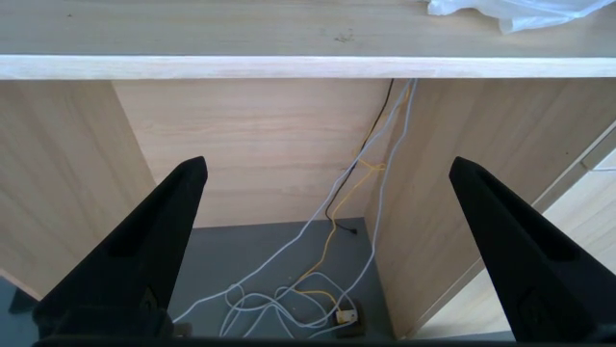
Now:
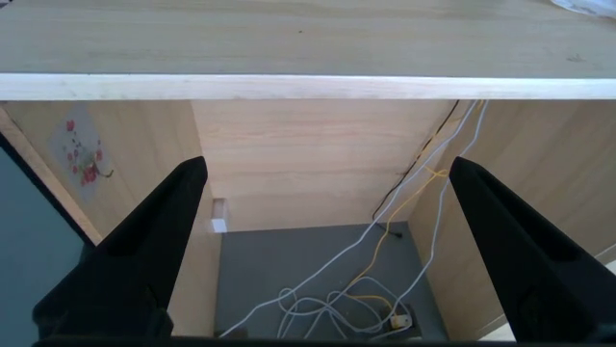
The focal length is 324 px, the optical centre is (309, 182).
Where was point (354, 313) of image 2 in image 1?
[300, 308]
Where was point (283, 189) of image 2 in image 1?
[229, 185]
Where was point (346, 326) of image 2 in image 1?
[291, 321]
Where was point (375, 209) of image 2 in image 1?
[326, 205]
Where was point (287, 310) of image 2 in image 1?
[232, 306]
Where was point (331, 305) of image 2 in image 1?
[277, 300]
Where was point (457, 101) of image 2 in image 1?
[388, 94]
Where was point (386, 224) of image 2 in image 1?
[342, 220]
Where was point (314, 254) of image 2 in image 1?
[266, 250]
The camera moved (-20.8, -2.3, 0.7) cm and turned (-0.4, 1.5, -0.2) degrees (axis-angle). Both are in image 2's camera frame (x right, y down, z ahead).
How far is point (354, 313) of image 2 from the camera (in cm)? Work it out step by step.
Same point in image 1: (300, 308)
Lens distortion: small
Without the rotation = (300, 308) rotated by (0.4, -1.5, 0.2) degrees = (291, 305)
Disparity in x = 291 − 354 = -63 px
Pixels from centre = 291 − 309 = -18 px
Depth = (focal length × move right − pixels from centre × move ahead) / disparity = (324 × (-20.8) − (-18) × 0.7) / (-63) = (-6739.2 − (-12.6)) / (-63) = -6726.6 / (-63) = 106.8 cm
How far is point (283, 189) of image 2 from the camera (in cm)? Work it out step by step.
Same point in image 1: (229, 185)
Lens distortion: small
Without the rotation = (229, 185) rotated by (0.4, -1.5, 0.2) degrees = (220, 182)
Disparity in x = 220 − 283 = -63 px
Pixels from centre = 220 − 309 = -89 px
Depth = (focal length × move right − pixels from centre × move ahead) / disparity = (324 × (-20.8) − (-89) × 0.7) / (-63) = (-6739.2 − (-62.3)) / (-63) = -6676.9 / (-63) = 106.0 cm
